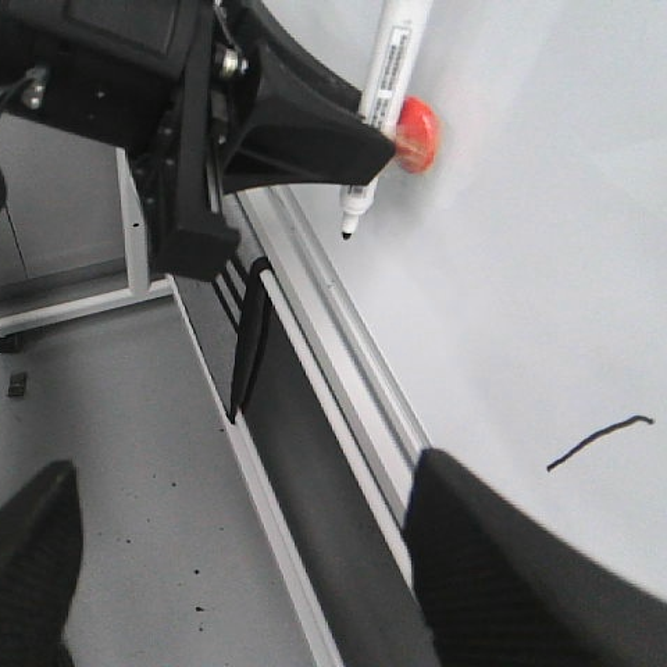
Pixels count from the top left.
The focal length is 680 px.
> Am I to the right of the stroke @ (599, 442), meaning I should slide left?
no
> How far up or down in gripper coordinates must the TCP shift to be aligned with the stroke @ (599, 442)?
59 millimetres down.
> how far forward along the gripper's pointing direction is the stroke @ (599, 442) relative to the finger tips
117 millimetres forward.
